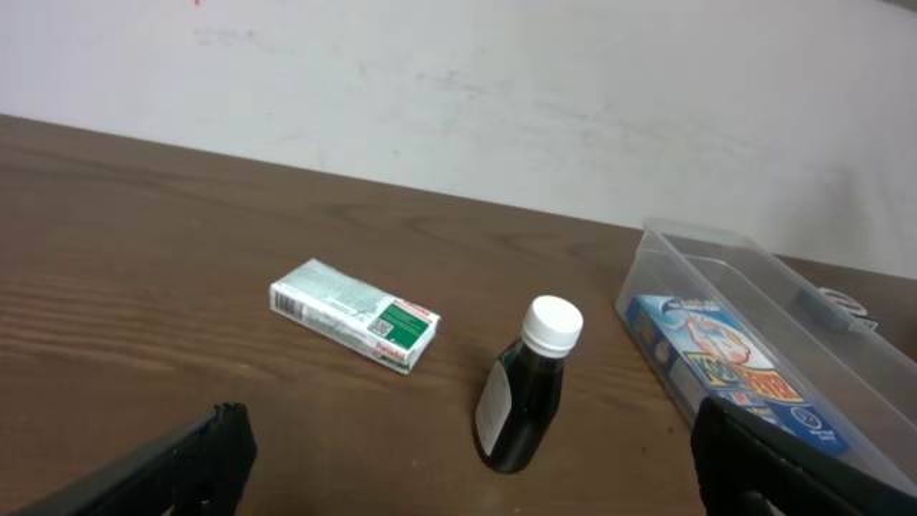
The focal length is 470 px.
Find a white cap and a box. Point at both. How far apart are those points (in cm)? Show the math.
White cap: pixel (552, 324), depth ≈ 24.3 cm
Box: pixel (367, 320), depth ≈ 33.5 cm
Gap in the image plane ≈ 11.5 cm
Depth gap = 33.5 − 24.3 = 9.2 cm
Total distance = √(gap in the image plane² + depth gap²) = √(11.5² + 9.2²) = 14.7 cm
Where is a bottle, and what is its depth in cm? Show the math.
Pixel: (520, 399)
Edges: (492, 370), (559, 396)
Size in the image = √((559 − 492)² + (396 − 370)²) = 72 px
Physical size ≈ 4.2 cm
Distance from the camera = focal length × physical size / size in the image = 470 × 4.2 / 72 = 27.4 cm
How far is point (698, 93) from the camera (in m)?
0.584
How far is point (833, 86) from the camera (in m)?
0.596
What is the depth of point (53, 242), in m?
0.367
